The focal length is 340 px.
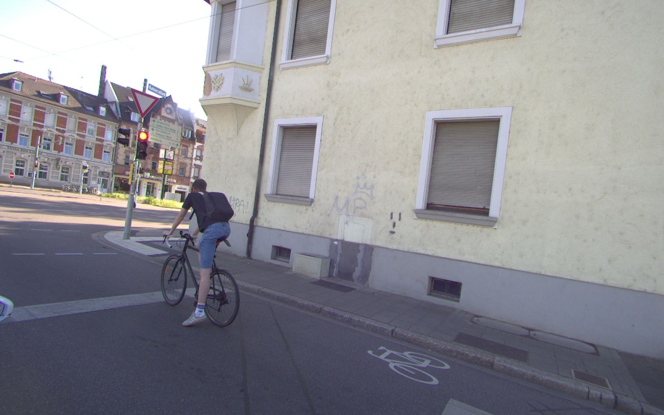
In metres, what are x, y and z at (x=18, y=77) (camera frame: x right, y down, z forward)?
(-43.30, -18.45, 46.84)

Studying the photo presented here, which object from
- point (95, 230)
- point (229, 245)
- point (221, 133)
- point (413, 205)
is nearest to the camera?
point (229, 245)

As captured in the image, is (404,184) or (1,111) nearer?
(404,184)

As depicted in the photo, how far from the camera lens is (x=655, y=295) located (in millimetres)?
4897

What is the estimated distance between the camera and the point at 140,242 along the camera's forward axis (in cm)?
985

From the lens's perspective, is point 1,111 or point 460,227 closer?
point 460,227

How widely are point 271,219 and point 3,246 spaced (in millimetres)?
5590

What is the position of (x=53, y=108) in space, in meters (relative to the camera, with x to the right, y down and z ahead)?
(-38.75, -14.43, 47.13)

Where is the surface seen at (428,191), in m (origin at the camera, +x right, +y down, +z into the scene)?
(1.91, -0.49, 6.88)

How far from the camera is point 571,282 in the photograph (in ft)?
17.8

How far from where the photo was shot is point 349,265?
746cm

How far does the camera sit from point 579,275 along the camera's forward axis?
5.44 m

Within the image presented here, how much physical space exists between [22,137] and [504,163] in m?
59.4

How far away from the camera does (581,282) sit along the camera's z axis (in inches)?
211

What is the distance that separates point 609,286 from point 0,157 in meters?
60.8

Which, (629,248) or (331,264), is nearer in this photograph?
(629,248)

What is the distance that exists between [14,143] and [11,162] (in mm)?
2440

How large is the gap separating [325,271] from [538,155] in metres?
4.58

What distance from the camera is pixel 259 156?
9.06 m

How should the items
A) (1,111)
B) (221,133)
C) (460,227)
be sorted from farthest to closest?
(1,111)
(221,133)
(460,227)

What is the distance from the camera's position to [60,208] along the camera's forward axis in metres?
17.1

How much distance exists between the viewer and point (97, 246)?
8.64m

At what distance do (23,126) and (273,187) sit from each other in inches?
2122
